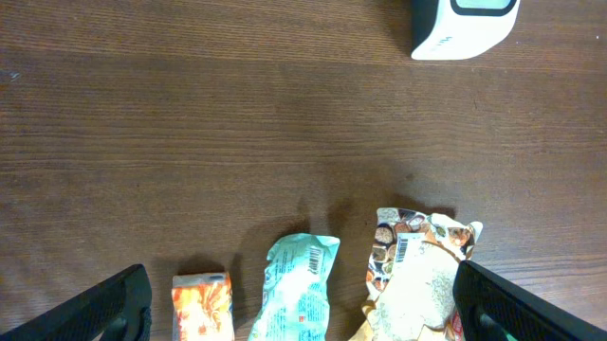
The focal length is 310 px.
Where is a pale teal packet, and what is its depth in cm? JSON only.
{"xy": [291, 318], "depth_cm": 28.6}
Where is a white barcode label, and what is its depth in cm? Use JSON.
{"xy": [315, 251], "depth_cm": 29.0}
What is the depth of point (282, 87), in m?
0.313
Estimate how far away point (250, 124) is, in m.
0.307
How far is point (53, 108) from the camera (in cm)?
26.8
